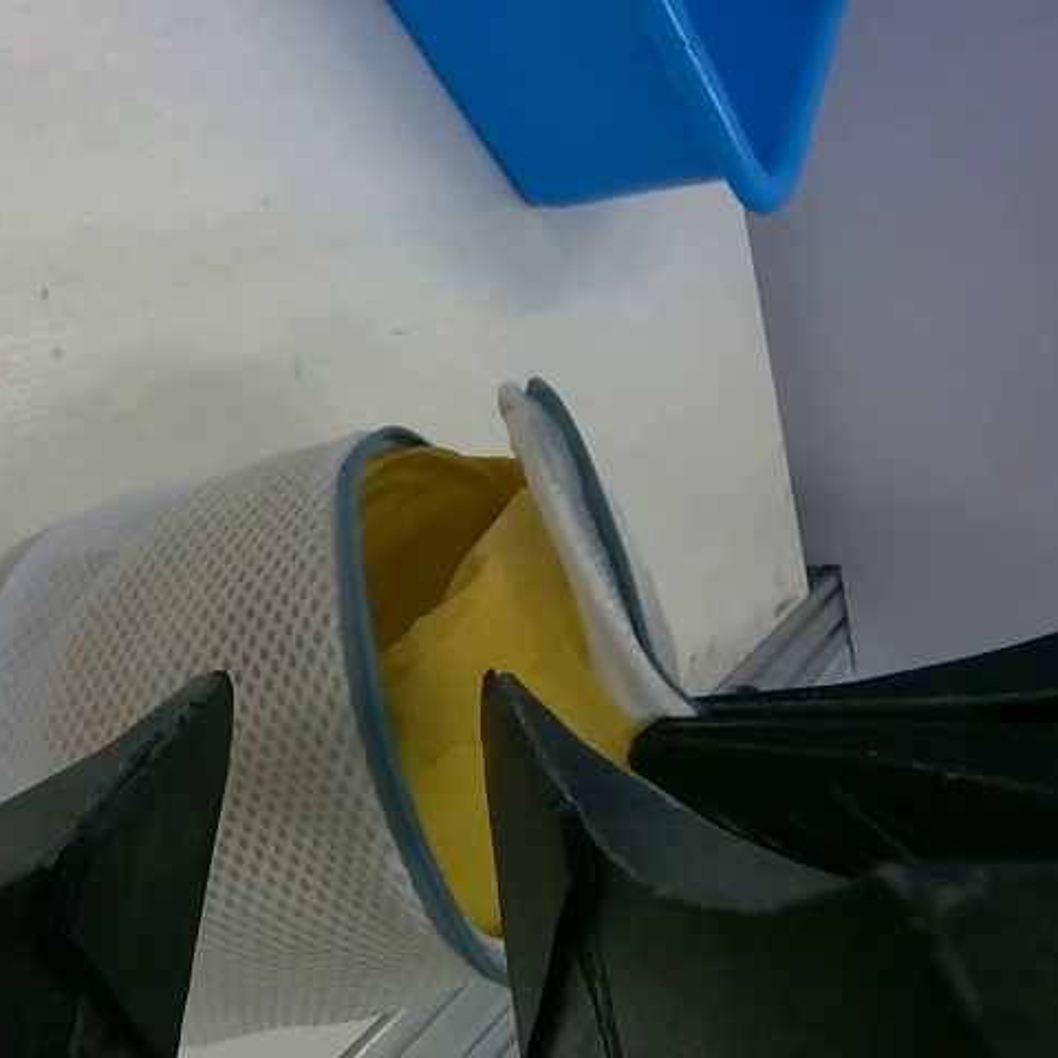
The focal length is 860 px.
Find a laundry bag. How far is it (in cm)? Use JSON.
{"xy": [349, 902], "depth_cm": 17.3}
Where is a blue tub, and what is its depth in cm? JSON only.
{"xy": [594, 98], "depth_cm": 37.1}
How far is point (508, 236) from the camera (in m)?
0.440
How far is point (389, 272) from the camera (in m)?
0.379
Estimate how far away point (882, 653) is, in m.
0.737
